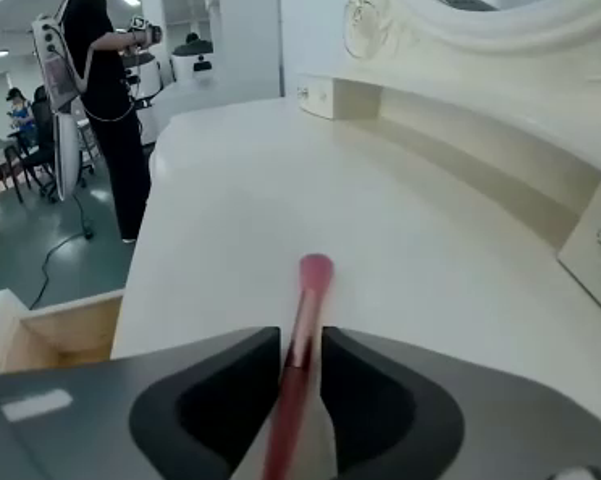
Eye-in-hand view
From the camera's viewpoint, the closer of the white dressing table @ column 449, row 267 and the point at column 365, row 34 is the white dressing table @ column 449, row 267.
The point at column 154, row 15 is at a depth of 178.1 cm.
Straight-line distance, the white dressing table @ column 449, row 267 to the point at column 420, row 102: 31.0 cm.
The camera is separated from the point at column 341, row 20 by 42.4 cm.
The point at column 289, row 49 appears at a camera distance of 84.6 cm.
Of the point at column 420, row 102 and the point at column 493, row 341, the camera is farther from the point at column 420, row 102.
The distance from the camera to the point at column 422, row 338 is 11.9 cm.
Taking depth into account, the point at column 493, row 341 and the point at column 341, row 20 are 63.6 cm apart.
